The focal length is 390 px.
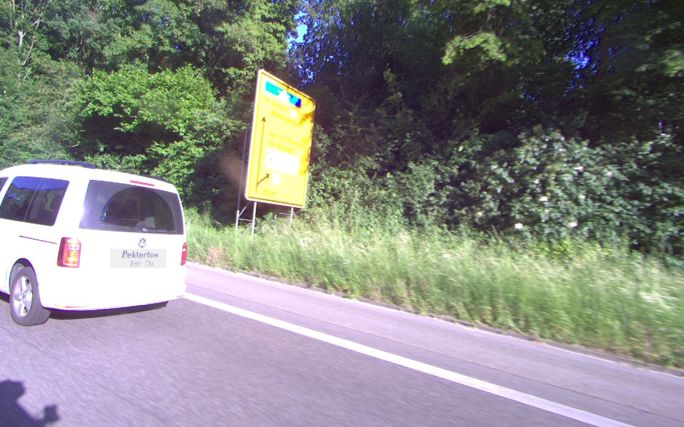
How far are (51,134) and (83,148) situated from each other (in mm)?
3172

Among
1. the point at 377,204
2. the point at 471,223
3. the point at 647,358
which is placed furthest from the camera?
the point at 377,204

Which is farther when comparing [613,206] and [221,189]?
[221,189]

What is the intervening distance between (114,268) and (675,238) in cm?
1184

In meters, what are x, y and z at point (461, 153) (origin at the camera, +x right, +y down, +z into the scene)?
(3.98, -1.91, 13.22)

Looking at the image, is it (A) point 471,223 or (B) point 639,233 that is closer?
(B) point 639,233

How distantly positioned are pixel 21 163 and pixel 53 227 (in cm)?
2750

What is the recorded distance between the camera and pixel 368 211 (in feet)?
46.4

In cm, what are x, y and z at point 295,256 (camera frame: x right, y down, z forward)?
(-119, 106, 990)

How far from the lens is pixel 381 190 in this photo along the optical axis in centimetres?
1396

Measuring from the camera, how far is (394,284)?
8179 millimetres

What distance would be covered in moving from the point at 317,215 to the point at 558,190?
697cm

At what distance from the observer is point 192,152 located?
17116 millimetres

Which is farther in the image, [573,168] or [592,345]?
[573,168]

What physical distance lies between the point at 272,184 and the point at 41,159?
60.5 feet

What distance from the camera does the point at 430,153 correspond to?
14.1 meters

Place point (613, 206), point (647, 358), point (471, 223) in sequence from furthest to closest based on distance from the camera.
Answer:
point (471, 223), point (613, 206), point (647, 358)

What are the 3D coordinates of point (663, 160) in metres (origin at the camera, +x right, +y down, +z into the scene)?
(8.68, -1.38, 10.88)

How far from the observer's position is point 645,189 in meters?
9.91

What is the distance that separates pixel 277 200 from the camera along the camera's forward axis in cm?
1349

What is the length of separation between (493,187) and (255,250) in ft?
23.3

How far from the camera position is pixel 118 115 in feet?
64.1

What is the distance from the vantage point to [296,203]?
47.3 ft
